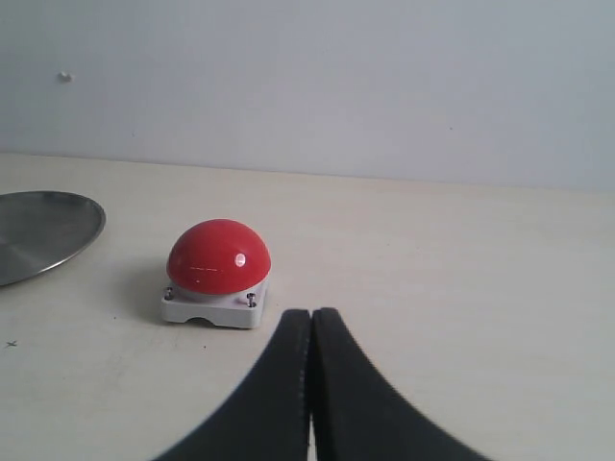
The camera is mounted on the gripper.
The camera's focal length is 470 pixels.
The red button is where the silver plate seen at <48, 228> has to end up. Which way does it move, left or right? Right
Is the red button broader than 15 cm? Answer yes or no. No
